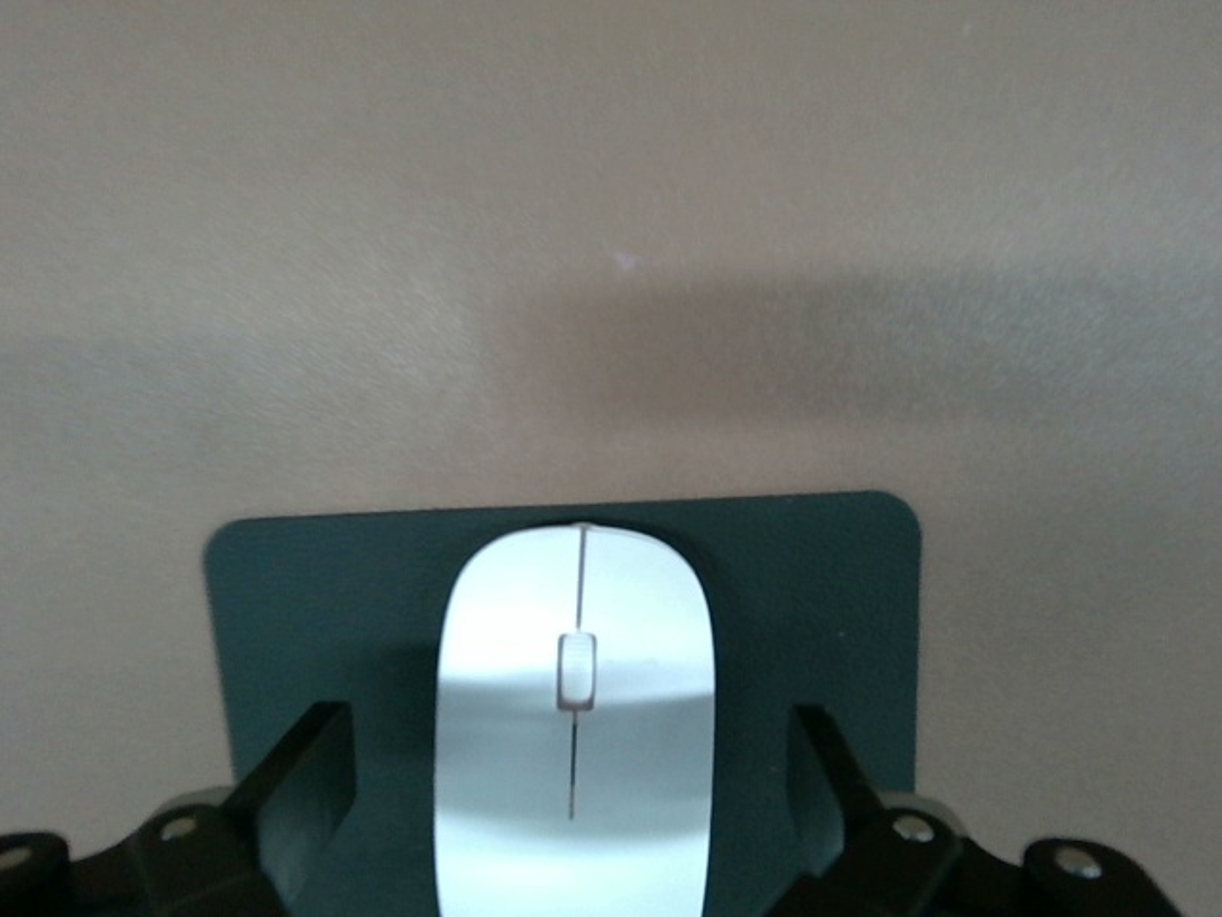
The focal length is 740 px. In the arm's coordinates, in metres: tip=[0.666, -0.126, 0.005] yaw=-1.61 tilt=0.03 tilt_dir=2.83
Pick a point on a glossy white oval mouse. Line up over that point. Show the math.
Glossy white oval mouse: at (573, 717)
Spot straight below the gripper: (570, 746)
Error right in the picture ≈ 0.002 m
Error up in the picture ≈ 0.014 m
Picture right, in the arm's axes = (cos(yaw), sin(yaw)) = (cos(-1.61), sin(-1.61)) = (-0.039, -0.999)
Picture up, in the arm's axes = (-sin(yaw), cos(yaw)) = (0.999, -0.039)
Move = error right · picture right + error up · picture up = 0.002 · (-0.039, -0.999) + 0.014 · (0.999, -0.039) = (0.014, -0.003) m
Target = tip + move = (0.666, -0.126) + (0.014, -0.003) = (0.680, -0.129) m
Length of the move = √(0.014² + (-0.003)²) = 0.014 m
Lined up already (within 0.02 m)? 0.014 < 0.02, so yes
